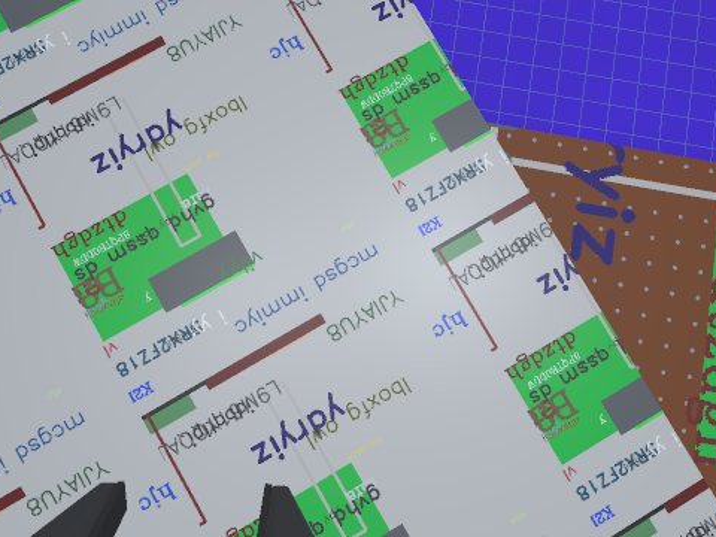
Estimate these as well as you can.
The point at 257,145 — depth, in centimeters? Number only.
18.0
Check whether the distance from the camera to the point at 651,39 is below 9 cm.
no
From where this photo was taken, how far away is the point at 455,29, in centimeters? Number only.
19.1
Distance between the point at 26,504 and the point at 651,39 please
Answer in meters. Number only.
0.239
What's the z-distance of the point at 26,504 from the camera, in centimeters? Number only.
16.4
